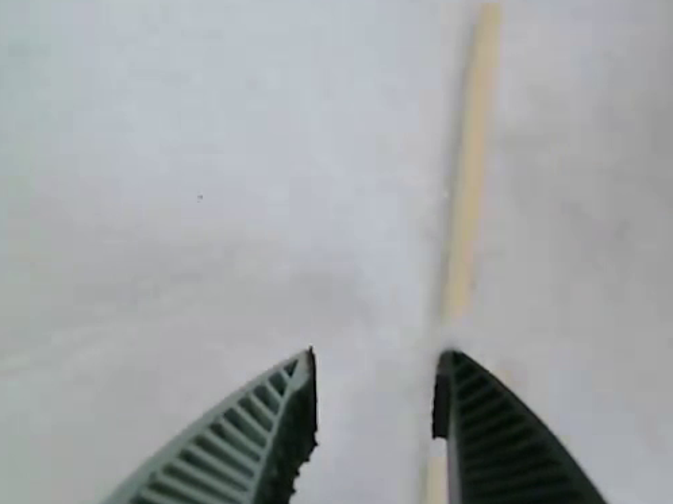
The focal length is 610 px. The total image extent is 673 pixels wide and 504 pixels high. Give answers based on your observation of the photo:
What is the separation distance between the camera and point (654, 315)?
14.9 cm

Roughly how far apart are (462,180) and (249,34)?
2.46 inches

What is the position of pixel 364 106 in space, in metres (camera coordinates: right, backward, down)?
(0.007, -0.149, -0.035)

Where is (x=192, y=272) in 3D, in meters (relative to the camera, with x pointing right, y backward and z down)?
(-0.039, -0.168, 0.006)

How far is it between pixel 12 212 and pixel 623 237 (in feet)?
0.530

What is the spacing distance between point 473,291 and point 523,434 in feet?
0.200

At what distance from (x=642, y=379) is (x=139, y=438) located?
143 millimetres

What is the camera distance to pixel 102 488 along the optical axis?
0.633 ft

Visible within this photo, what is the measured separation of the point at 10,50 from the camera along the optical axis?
16.1 centimetres

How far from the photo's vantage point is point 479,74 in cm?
14.2

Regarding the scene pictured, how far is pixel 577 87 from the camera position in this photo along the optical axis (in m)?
0.139

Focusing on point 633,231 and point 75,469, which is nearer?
point 633,231

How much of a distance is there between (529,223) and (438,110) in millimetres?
36

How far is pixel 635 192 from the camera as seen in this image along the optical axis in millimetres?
143

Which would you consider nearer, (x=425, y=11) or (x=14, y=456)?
(x=425, y=11)

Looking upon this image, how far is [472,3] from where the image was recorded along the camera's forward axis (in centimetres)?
13.9

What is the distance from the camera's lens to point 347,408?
171mm

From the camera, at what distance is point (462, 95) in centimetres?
14.4

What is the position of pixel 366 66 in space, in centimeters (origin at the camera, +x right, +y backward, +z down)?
(0.7, -14.6, -4.4)

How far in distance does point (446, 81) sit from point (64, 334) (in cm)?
12.8
